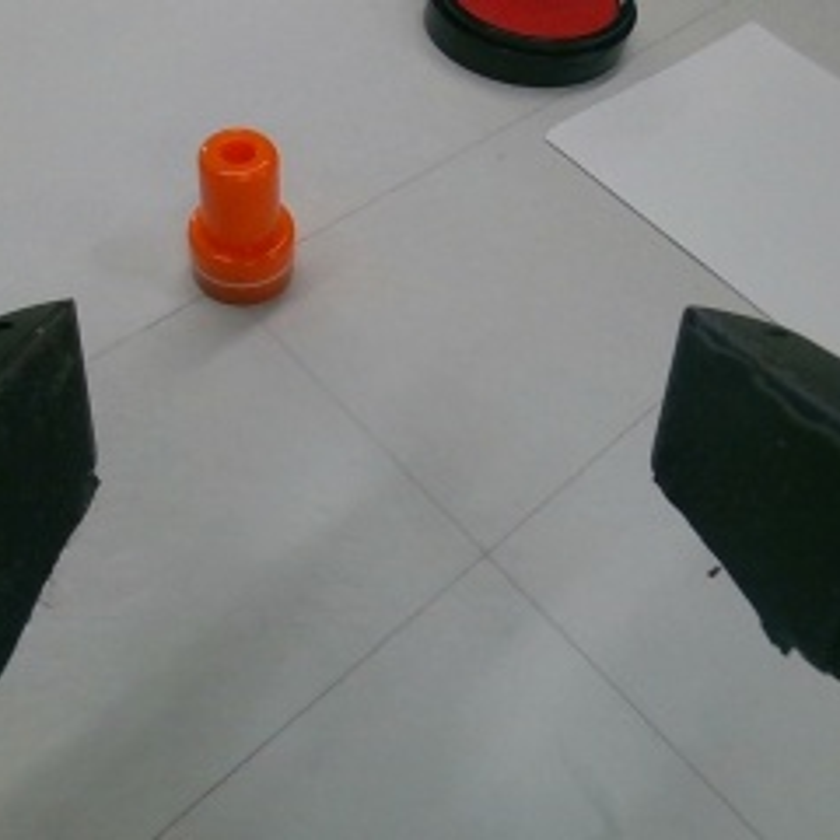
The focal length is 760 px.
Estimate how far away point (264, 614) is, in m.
0.148
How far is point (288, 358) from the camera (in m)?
0.180
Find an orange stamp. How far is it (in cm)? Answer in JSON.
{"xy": [239, 218], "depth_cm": 17.0}
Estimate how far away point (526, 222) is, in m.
0.208
